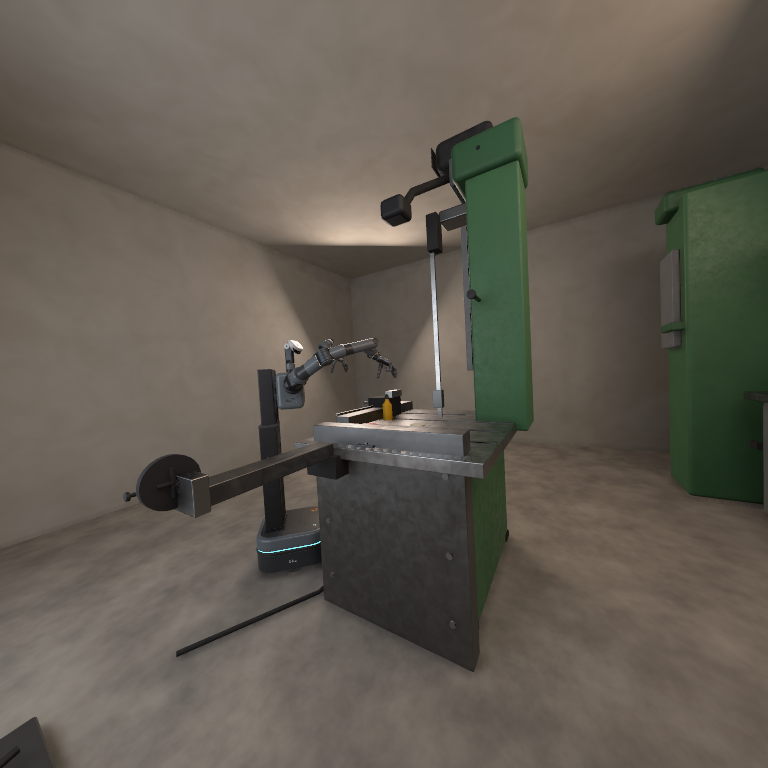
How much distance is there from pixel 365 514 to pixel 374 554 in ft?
0.65

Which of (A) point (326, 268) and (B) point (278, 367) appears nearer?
(B) point (278, 367)

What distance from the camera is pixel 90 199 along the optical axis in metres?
2.91

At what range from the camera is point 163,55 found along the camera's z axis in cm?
187.2

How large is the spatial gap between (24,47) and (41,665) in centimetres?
345.3

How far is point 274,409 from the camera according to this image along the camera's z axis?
1957mm

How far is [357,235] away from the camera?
14.573ft

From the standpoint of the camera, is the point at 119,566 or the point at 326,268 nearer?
the point at 119,566

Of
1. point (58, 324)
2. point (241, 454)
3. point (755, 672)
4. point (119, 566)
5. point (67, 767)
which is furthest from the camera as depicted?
point (241, 454)

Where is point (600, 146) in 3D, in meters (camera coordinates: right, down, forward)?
(2.141, -2.348, 2.881)

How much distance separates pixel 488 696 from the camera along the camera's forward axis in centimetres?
112.2

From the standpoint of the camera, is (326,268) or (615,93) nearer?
(615,93)

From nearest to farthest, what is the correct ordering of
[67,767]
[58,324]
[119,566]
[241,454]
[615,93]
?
[67,767] → [119,566] → [615,93] → [58,324] → [241,454]

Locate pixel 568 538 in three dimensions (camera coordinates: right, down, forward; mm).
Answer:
(1331, 1114, 2101)

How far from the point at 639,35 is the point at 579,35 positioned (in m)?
0.41

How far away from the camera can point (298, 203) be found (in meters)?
3.54

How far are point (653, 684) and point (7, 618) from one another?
3.22 metres

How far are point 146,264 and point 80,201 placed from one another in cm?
68.2

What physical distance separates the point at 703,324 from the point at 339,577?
11.532 ft

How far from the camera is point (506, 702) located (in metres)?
1.10

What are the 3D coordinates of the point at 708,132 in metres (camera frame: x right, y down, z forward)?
(3.094, -2.398, 2.778)

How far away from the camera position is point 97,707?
1160 mm

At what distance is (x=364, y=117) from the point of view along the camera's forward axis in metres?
2.41
